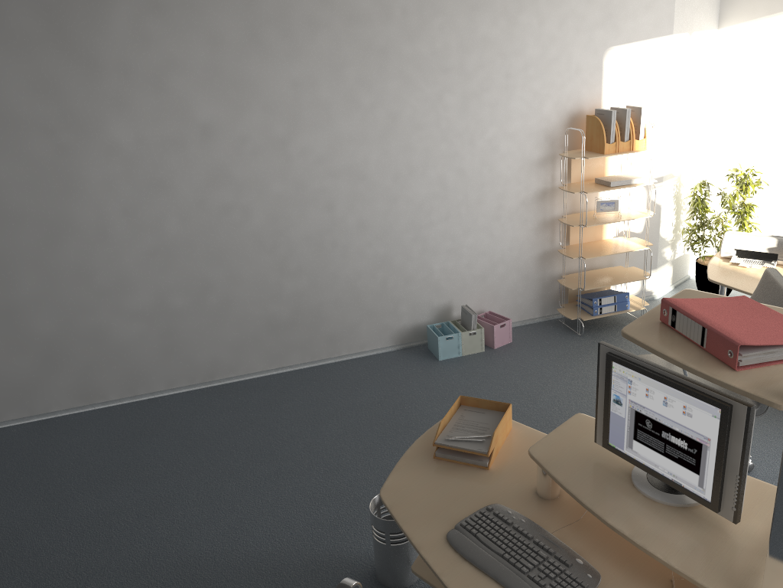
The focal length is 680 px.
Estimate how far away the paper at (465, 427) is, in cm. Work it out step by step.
Opposite edges: (437, 437), (489, 450)
Real size ~ 21.3 cm
Apparent size = sqrt((489 - 437)**2 + (450 - 437)**2) = 54 px
Depth = focal length * real size / apparent size = 680 * 21.3 / 54 = 268.2 cm
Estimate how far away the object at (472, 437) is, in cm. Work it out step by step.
Opposite edges: (447, 438), (490, 436)
Real size ~ 16.6 cm
Apparent size = sqrt((490 - 447)**2 + (438 - 436)**2) = 43 px
Depth = focal length * real size / apparent size = 680 * 16.6 / 43 = 262.5 cm
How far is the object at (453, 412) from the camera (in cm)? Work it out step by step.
Opposite edges: (441, 420), (509, 431)
Real size ~ 27.6 cm
Apparent size = sqrt((509 - 441)**2 + (431 - 420)**2) = 69 px
Depth = focal length * real size / apparent size = 680 * 27.6 / 69 = 272.0 cm
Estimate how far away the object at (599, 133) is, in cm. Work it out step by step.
Opposite edges: (594, 115), (594, 153)
Real size ~ 27.4 cm
Apparent size = 153 - 115 = 38 px
Depth = focal length * real size / apparent size = 680 * 27.4 / 38 = 490.3 cm
